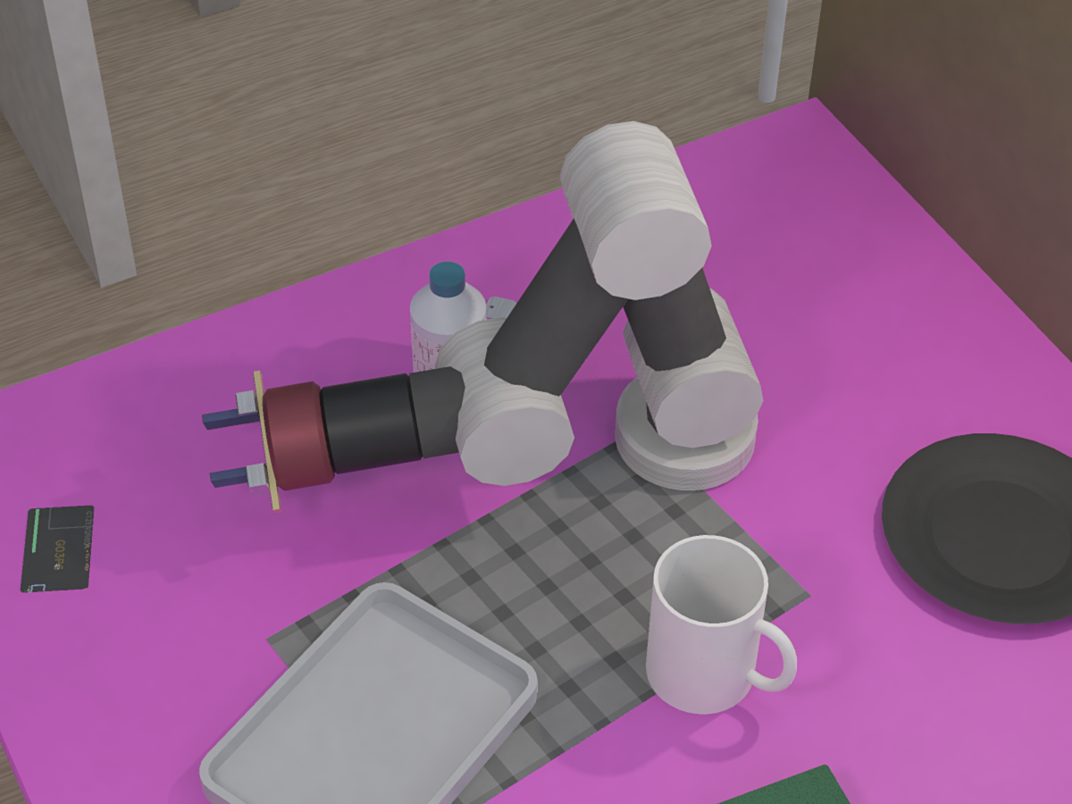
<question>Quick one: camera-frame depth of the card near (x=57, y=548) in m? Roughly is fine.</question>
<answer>1.7 m</answer>
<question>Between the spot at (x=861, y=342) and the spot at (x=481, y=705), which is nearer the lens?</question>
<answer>the spot at (x=481, y=705)</answer>
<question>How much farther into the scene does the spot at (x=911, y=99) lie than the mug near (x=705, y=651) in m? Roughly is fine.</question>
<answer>0.4 m</answer>
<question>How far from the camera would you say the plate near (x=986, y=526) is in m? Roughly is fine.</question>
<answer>1.7 m</answer>
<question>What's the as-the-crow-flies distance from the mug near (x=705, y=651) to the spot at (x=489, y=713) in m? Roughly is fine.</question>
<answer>0.2 m</answer>
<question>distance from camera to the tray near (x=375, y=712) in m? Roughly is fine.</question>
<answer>1.6 m</answer>
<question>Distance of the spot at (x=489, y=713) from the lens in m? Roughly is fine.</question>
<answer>1.6 m</answer>
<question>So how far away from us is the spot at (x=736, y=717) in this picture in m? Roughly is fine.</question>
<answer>1.6 m</answer>
